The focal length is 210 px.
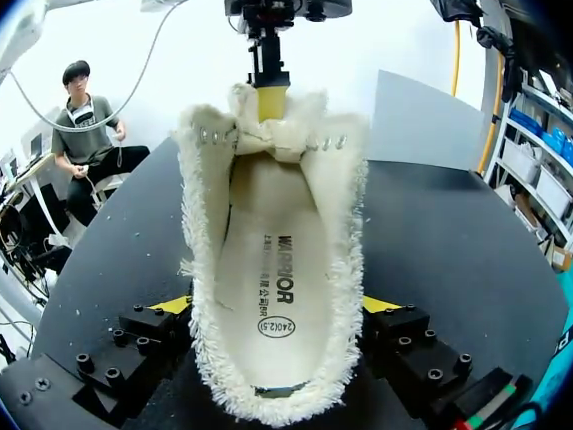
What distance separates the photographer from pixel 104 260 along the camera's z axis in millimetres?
134

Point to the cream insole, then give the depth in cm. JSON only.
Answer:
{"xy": [273, 284], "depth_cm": 11.2}

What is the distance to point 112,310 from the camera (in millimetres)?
100

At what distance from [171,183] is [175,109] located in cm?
138.1

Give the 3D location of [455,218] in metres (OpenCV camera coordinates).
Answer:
(0.205, 0.002, 0.195)

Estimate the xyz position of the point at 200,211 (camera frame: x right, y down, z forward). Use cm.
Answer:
(-4.0, -0.2, 9.2)

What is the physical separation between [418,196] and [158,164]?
379 mm

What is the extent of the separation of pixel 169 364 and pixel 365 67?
1.559 metres

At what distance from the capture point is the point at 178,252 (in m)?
0.149

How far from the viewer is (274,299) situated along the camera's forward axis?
105 mm

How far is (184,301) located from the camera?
0.295 feet

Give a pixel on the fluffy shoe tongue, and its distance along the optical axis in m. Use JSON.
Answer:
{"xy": [276, 136], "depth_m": 0.156}

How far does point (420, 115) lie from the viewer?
25.3 cm

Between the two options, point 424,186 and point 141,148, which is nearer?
point 424,186

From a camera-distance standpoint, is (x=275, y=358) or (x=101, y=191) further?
(x=101, y=191)

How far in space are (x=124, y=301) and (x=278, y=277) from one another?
11.4cm

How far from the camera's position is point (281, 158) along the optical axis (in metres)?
0.158

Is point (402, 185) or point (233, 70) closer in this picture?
point (402, 185)

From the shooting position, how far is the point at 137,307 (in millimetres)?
68
